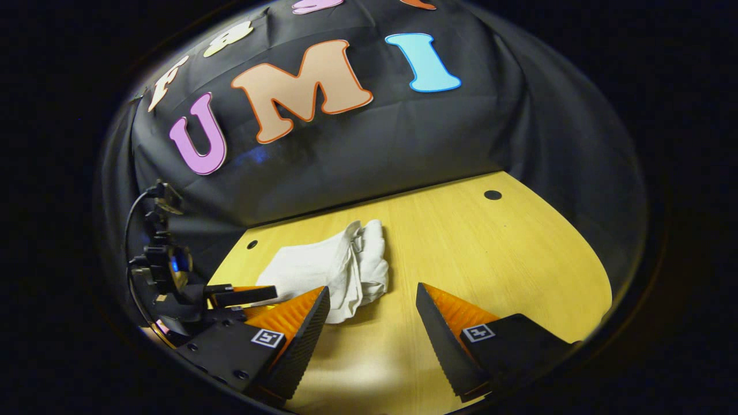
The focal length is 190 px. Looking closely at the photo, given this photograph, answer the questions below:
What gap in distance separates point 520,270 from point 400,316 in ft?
0.805

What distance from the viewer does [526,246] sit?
28.5cm

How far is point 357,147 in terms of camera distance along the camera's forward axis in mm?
465

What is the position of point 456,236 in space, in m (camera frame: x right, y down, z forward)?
(0.196, 0.063, 0.385)

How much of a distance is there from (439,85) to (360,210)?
1.635 ft

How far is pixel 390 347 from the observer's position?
0.207 metres

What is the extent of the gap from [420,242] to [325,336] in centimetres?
30.1

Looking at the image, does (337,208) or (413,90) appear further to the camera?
(337,208)

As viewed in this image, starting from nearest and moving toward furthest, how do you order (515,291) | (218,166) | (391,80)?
(515,291) < (391,80) < (218,166)

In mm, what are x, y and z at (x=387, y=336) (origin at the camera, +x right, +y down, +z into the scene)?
(28, 221, 226)

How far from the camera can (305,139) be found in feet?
1.459

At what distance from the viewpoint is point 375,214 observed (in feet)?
1.808

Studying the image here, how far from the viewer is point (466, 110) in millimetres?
395

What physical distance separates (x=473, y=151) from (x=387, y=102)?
0.299 meters

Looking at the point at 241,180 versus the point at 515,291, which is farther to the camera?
the point at 241,180

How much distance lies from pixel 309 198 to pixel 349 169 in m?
0.166

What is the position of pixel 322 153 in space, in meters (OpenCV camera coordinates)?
(-0.129, -0.182, 0.471)

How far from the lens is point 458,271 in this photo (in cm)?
30.2

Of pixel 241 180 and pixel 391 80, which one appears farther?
pixel 241 180

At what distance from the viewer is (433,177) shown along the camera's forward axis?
52.5 centimetres

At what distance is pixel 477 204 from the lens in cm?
46.1

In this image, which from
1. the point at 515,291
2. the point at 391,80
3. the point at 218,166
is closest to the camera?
the point at 515,291

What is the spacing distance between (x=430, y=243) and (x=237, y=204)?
0.655m
